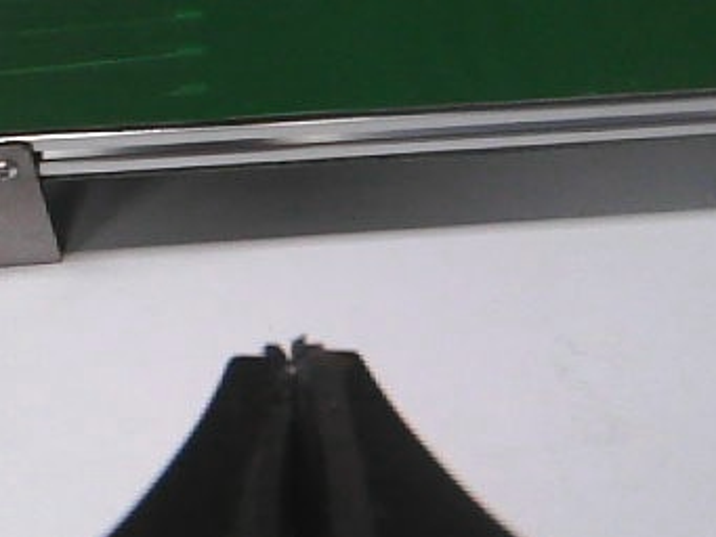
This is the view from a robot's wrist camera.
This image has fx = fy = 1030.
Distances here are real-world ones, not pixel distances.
A straight line from the spot at pixel (681, 40) to the spot at pixel (80, 370) would be 8.6 inches long.
A straight line from the spot at pixel (11, 156) to the spot at pixel (154, 328) would be 3.1 inches long.
A straight line from the spot at pixel (120, 105) to the spot at pixel (148, 137) would be 0.5 inches long.
From where the picture was taken, the spot at pixel (681, 40) is about 12.9 inches away.
